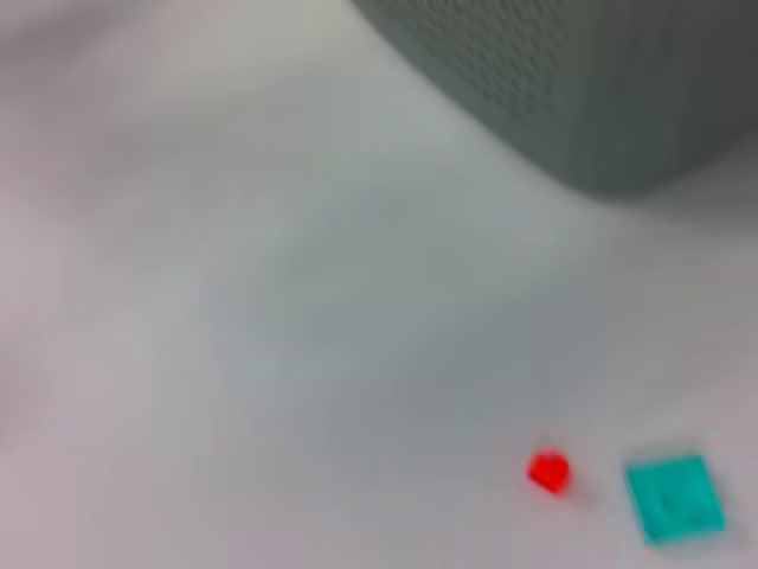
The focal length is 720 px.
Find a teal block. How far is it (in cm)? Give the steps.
Position in the image: (675, 499)
Edge pixels: (636, 510), (715, 486)
Size in pixels = √((715 − 636)² + (510 − 486)²) = 83 px
Real size ≈ 3.4 cm
Distance = focal length × real size ÷ size in pixels = 720 × 3.4 ÷ 83 = 29.5 cm
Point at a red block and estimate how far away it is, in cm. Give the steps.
Position in the image: (547, 473)
Edge pixels: (540, 487), (563, 455)
Size in pixels = √((563 − 540)² + (487 − 455)²) = 39 px
Real size ≈ 1.7 cm
Distance = focal length × real size ÷ size in pixels = 720 × 1.7 ÷ 39 = 31.4 cm
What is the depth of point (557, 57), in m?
0.297
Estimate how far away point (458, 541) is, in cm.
30.9
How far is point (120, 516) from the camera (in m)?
0.336
